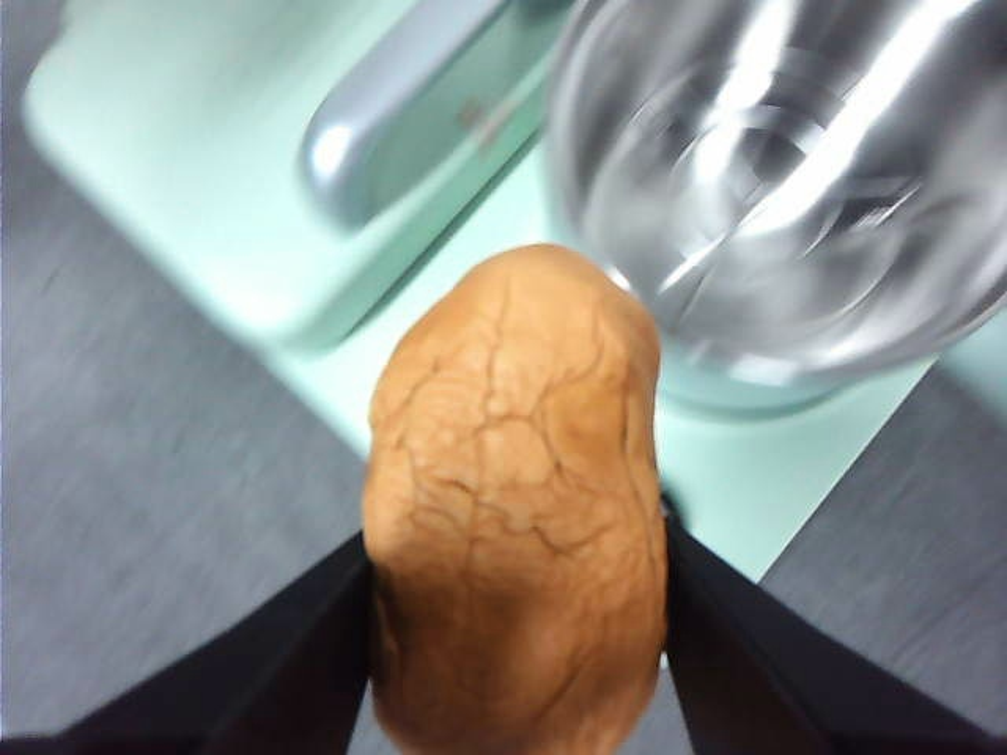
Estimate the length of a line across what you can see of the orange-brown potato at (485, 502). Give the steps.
True size ≈ 4.4 cm
Opposite edges: (363, 507), (657, 496)
Size in the image = √((657 - 363)² + (507 - 496)²) = 294 px
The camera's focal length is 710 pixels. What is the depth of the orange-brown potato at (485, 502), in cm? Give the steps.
Distance from the camera = focal length · true size / size in the image = 710 · 4.4 / 294 = 10.6 cm
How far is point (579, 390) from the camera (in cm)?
10.6
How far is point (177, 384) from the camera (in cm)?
35.2
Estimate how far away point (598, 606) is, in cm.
9.7
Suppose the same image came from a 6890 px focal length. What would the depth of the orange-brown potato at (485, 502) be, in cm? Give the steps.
Distance from the camera = focal length · true size / size in the image = 6890 · 4.4 / 294 = 103.1 cm
